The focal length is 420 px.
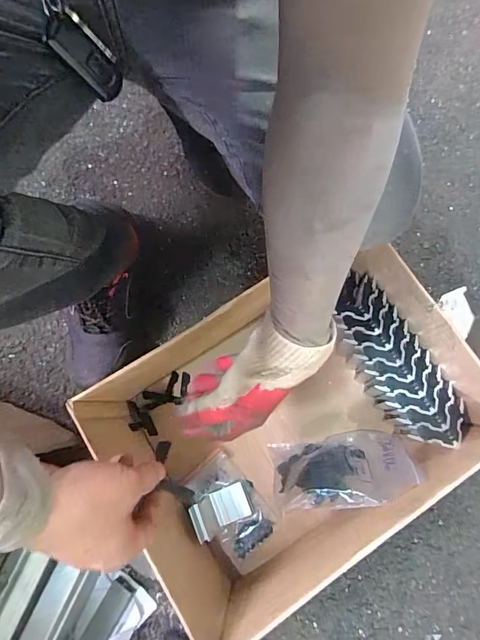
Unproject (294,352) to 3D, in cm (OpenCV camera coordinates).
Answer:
(4.7, 2.7, 35.9)

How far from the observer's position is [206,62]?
1.166 ft

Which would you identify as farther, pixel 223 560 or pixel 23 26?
pixel 223 560

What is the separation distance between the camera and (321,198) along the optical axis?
0.28m

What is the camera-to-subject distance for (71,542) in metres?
0.29

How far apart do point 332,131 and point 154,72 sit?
0.739 ft

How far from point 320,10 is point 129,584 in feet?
2.22

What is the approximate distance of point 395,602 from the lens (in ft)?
1.88

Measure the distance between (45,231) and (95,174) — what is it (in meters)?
0.42

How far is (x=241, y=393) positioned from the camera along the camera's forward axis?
0.38 metres

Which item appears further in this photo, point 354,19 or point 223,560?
point 223,560

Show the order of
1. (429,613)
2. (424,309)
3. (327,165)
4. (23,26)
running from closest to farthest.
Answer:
(327,165) → (23,26) → (424,309) → (429,613)

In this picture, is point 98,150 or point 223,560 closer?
point 223,560

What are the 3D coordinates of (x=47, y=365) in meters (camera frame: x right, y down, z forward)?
(-0.304, 0.070, 0.689)

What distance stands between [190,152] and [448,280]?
1.517ft

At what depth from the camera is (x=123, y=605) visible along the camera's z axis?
0.58 m

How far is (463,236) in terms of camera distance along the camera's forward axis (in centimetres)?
66.4

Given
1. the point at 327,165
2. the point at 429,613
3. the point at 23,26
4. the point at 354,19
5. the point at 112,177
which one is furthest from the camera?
the point at 112,177

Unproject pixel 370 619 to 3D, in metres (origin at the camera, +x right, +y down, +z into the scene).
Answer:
(0.176, 0.401, 0.570)

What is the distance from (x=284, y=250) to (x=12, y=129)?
0.722 ft

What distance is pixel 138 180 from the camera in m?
0.74

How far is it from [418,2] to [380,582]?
2.138 feet

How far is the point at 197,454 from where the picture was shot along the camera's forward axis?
2.018 feet
